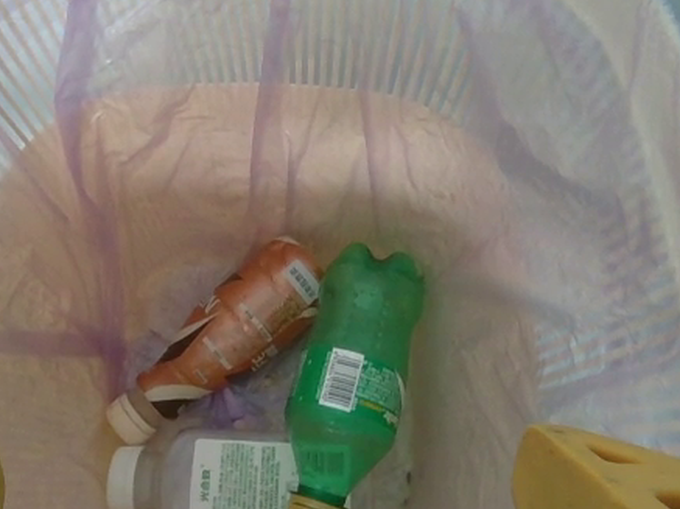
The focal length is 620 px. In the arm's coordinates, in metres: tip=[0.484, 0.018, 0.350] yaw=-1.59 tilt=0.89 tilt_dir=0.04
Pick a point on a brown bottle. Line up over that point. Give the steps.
Brown bottle: at (229, 329)
Going straight down, the gripper lands at: (291, 497)
Error right in the image ~ -0.037 m
Error up in the image ~ 0.098 m
Image right, in the arm's axes = (cos(yaw), sin(yaw)) = (cos(-1.59), sin(-1.59)) = (-0.019, -1.000)
Image up, in the arm's axes = (-sin(yaw), cos(yaw)) = (1.000, -0.019)
Move = error right * image right + error up * image up = -0.037 * (-0.019, -1.000) + 0.098 * (1.000, -0.019) = (0.099, 0.035) m
Goal = tip + move = (0.484, 0.018) + (0.099, 0.035) = (0.583, 0.053) m
Distance to move = sqrt(0.099**2 + 0.035**2) = 0.105 m
Already lined up (within 0.02 m)? 0.105 >= 0.02, so no
